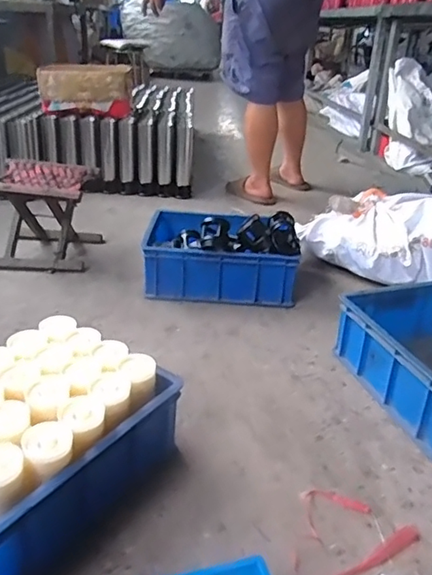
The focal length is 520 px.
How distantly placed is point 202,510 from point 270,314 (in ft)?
2.003

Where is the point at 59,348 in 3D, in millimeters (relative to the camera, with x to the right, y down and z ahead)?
(-252, 98, 850)

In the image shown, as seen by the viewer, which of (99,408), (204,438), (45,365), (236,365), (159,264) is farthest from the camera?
(159,264)

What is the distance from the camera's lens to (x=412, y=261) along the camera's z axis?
1.381 meters

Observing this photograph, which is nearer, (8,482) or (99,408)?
(8,482)

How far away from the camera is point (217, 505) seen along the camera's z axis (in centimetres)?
80.2

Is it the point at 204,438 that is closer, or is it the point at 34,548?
the point at 34,548

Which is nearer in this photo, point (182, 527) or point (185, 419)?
point (182, 527)

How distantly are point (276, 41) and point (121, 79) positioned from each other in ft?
2.227

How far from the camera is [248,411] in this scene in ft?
3.232

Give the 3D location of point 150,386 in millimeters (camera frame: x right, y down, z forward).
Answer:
(-101, 153, 818)

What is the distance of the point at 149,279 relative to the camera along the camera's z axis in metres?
1.344

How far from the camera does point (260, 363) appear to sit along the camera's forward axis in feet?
3.665

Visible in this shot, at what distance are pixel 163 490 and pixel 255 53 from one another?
1614 mm

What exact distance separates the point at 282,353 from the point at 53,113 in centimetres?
151.9

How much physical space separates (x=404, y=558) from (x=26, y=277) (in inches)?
44.19

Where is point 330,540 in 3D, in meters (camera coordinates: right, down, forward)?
(0.162, 0.357, 0.760)

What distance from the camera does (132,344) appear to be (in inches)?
46.52

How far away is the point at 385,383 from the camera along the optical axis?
1.033m

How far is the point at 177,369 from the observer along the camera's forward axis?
1090 mm

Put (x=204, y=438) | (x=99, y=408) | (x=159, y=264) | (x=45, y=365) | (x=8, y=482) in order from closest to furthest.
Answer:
(x=8, y=482) < (x=99, y=408) < (x=45, y=365) < (x=204, y=438) < (x=159, y=264)

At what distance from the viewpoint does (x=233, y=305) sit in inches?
53.61

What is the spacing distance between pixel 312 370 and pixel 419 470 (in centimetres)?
29.7
